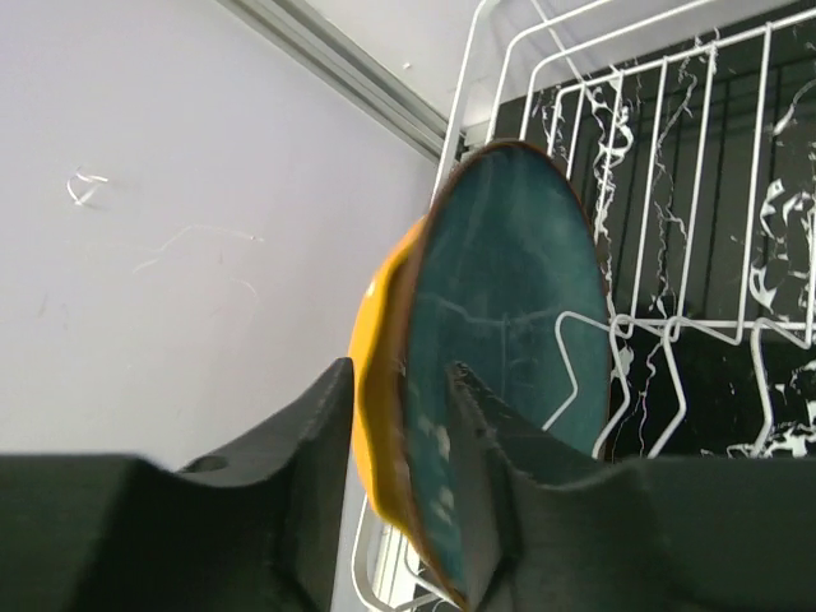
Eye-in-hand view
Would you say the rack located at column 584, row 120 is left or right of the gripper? Right, no doubt.
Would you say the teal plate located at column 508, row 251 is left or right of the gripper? Right, no doubt.
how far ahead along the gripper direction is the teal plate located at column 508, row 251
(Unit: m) Estimated 0.096 m.
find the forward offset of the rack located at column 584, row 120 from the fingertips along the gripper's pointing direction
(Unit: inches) Approximately 11.7 in.
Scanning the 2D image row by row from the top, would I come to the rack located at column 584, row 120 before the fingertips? Yes.
